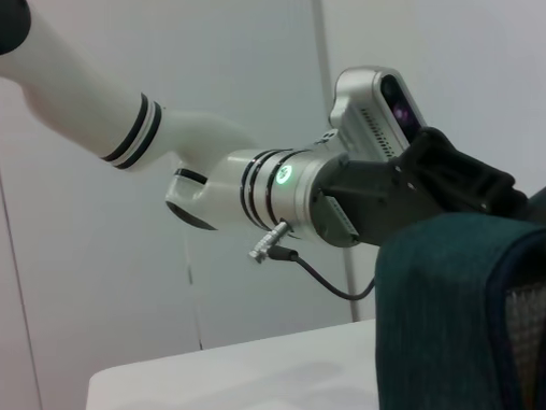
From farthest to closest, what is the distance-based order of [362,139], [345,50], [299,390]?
1. [345,50]
2. [299,390]
3. [362,139]

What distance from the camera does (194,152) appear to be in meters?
0.486

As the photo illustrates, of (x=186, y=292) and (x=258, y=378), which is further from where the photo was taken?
(x=186, y=292)

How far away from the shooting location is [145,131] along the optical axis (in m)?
0.471

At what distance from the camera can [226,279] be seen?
1523 millimetres

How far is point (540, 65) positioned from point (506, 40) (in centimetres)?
7.2

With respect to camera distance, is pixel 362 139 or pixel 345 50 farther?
pixel 345 50

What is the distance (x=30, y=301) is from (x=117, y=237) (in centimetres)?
24.2

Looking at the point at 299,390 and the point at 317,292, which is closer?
the point at 299,390

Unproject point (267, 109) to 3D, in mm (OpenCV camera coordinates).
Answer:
(-13, -219, 1496)

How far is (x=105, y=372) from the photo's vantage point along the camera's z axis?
2.384ft

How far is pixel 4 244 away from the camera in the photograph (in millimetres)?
1474

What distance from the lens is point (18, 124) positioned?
1.448 metres

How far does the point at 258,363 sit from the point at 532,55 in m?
0.494

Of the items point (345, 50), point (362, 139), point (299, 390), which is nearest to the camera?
point (362, 139)

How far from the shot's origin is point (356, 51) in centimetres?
131.9

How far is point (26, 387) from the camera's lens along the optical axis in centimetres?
149.8

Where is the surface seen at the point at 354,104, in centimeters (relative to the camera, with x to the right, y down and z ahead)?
(5.4, -6.6, 43.2)

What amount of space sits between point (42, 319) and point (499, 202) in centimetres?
138.3

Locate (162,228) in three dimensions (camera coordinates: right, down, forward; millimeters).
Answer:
(-253, 55, 1498)

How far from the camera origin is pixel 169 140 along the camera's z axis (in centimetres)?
48.2

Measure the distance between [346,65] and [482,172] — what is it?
1136 mm

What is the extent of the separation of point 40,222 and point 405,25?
898 mm
